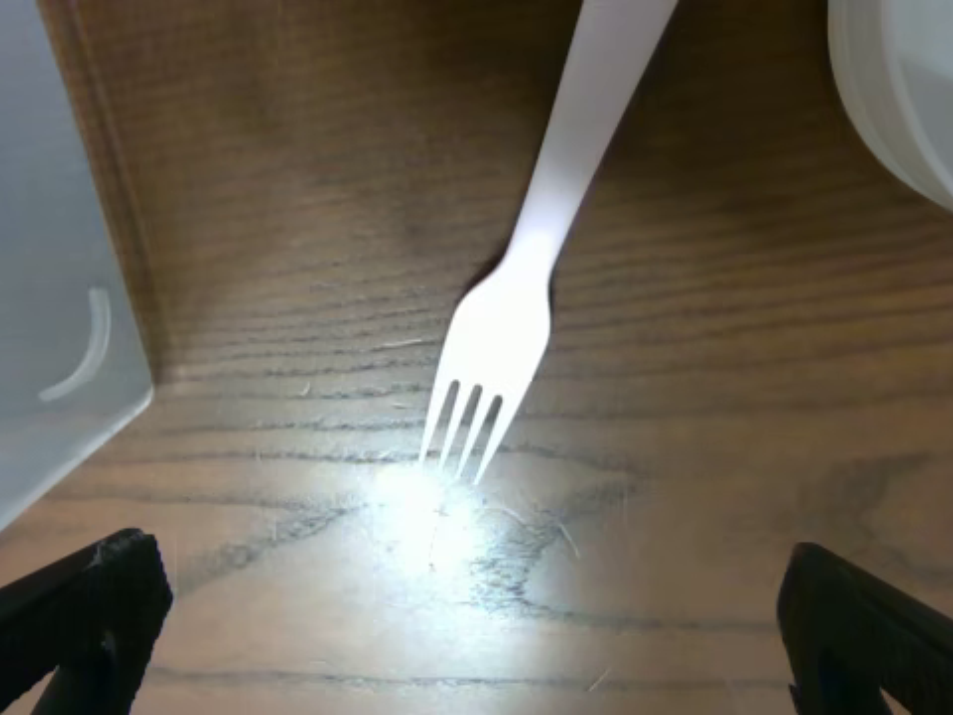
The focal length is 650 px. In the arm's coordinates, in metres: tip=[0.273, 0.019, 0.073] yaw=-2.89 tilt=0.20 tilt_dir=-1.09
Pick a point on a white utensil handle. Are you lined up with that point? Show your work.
White utensil handle: pixel (598, 86)
Going straight down, the gripper lands at: (478, 408)
Gap right in the image ≈ 0.027 m
Gap up in the image ≈ 0.082 m
Image right, in the arm's axes = (cos(yaw), sin(yaw)) = (cos(-2.89), sin(-2.89)) = (-0.969, -0.249)
Image up, in the arm's axes = (-sin(yaw), cos(yaw)) = (0.249, -0.969)
Move = gap right × image right + gap up × image up = 0.027 × (-0.969, -0.249) + 0.082 × (0.249, -0.969) = (-0.006, -0.086) m
Goal = tip + move = (0.273, 0.019) + (-0.006, -0.086) = (0.267, -0.067) m
Distance to move = √((-0.006)² + (-0.086)²) = 0.086 m
Lined up (within 0.02 m)? 0.086 ≥ 0.02, so no
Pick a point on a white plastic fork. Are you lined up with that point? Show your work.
White plastic fork: pixel (501, 320)
Going straight down, the gripper lands at: (478, 408)
Gap right in the image ≈ 0.006 m
Gap up in the image ≈ 0.025 m
Image right, in the arm's axes = (cos(yaw), sin(yaw)) = (cos(-2.89), sin(-2.89)) = (-0.969, -0.249)
Image up, in the arm's axes = (-sin(yaw), cos(yaw)) = (0.249, -0.969)
Move = gap right × image right + gap up × image up = 0.006 × (-0.969, -0.249) + 0.025 × (0.249, -0.969) = (0.000, -0.026) m
Goal = tip + move = (0.273, 0.019) + (0.000, -0.026) = (0.273, -0.007) m
Distance to move = √(0.000² + (-0.026)²) = 0.026 m
Lined up (within 0.02 m)? 0.026 ≥ 0.02, so no
